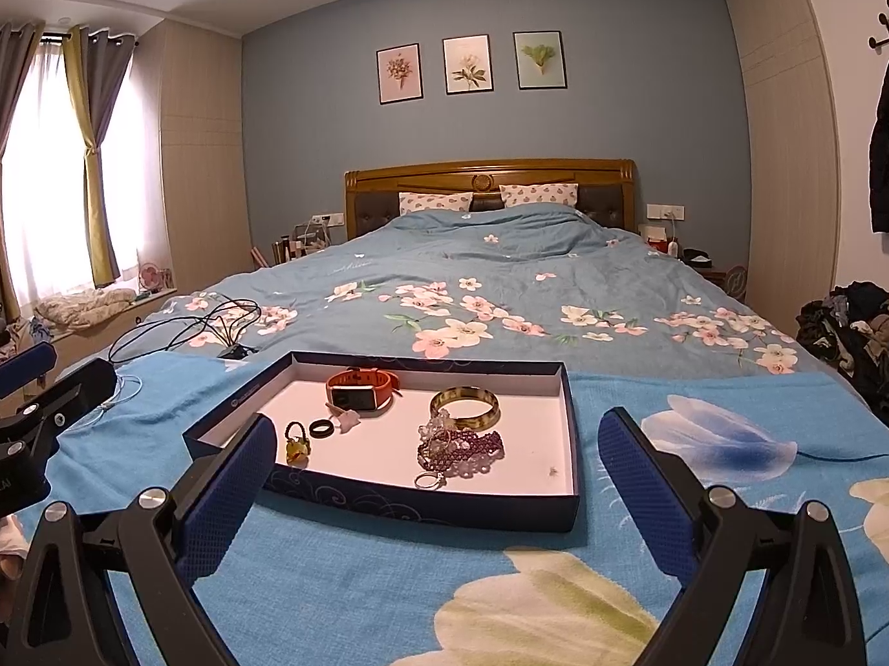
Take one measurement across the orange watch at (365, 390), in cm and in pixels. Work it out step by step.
Physical size: about 6.4 cm
Edges: (326, 390), (394, 390)
Size in the image = 394 - 326 = 68 px
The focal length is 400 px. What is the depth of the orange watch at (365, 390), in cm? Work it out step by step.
Depth = focal length * physical size / size in the image = 400 * 6.4 / 68 = 37.6 cm
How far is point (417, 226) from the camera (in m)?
2.09
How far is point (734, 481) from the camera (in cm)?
20.7
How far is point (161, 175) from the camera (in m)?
1.99
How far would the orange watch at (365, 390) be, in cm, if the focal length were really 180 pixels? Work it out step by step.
Depth = focal length * physical size / size in the image = 180 * 6.4 / 68 = 16.9 cm
